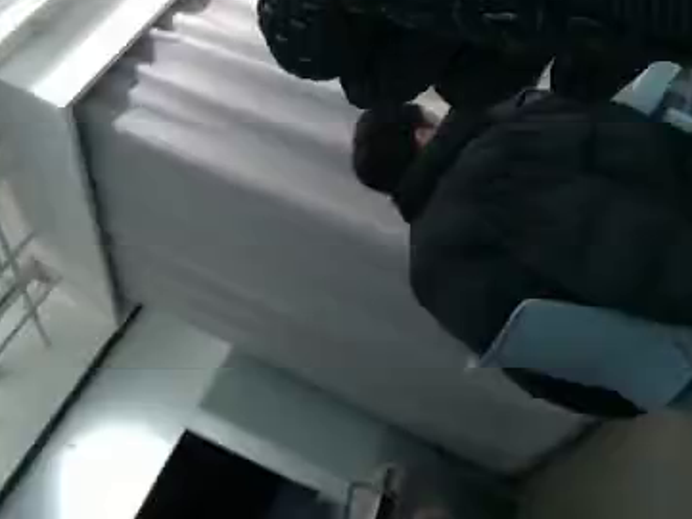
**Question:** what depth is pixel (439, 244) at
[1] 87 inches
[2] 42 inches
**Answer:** [2] 42 inches

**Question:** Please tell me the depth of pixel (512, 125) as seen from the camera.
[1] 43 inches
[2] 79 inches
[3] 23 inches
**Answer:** [1] 43 inches

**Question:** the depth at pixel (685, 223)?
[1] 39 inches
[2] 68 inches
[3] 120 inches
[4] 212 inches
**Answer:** [1] 39 inches

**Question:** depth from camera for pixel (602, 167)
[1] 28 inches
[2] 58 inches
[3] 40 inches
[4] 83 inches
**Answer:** [3] 40 inches

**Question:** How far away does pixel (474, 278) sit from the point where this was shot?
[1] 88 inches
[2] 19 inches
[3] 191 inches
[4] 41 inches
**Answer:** [4] 41 inches

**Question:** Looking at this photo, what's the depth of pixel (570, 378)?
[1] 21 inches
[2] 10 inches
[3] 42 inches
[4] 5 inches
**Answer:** [3] 42 inches

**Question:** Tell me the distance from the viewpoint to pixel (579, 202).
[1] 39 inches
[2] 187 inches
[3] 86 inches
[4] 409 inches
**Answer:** [1] 39 inches

